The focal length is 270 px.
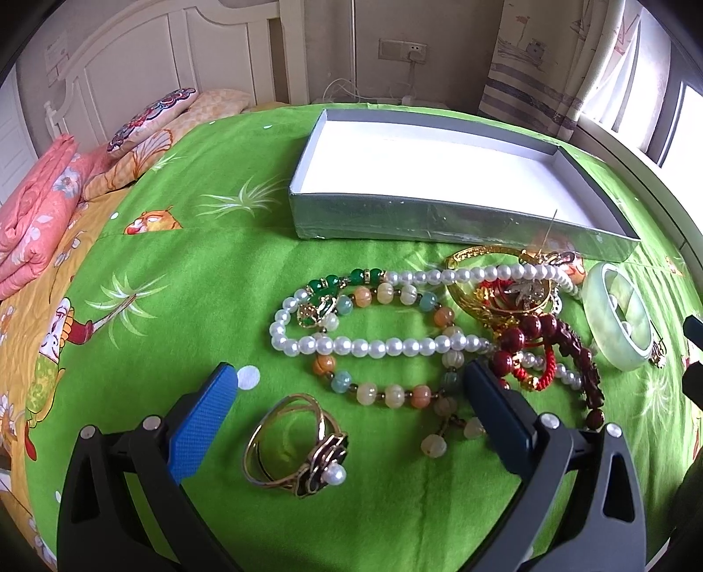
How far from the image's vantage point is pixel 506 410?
0.07 metres

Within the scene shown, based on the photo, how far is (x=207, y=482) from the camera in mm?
83

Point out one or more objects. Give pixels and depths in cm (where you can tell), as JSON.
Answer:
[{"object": "green bedspread", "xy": [175, 229], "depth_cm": 17.3}, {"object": "jade bangle", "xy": [624, 316]}, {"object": "gold ring", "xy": [295, 441]}, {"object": "pearl necklace", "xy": [374, 347]}, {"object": "grey box", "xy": [440, 219], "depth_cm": 14.4}]

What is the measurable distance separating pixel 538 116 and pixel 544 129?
0.05 meters

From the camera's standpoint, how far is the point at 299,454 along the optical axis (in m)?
0.09

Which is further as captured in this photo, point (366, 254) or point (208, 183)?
point (208, 183)

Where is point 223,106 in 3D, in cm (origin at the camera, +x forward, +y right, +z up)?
(67.4, -42.2, 60.8)

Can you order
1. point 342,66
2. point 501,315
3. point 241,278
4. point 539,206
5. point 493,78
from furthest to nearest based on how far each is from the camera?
1. point 342,66
2. point 493,78
3. point 539,206
4. point 241,278
5. point 501,315

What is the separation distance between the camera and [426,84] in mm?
785

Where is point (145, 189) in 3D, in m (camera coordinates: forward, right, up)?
(0.216, -0.222, 0.108)

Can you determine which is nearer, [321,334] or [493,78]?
[321,334]

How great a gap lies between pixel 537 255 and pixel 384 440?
0.15 metres

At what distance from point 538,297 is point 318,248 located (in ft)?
0.42

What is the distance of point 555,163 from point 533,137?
0.145 feet

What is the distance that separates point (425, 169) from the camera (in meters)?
0.21

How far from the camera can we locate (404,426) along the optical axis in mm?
101

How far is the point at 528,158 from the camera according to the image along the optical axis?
0.25 m

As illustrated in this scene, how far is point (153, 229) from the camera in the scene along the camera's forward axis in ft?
0.57
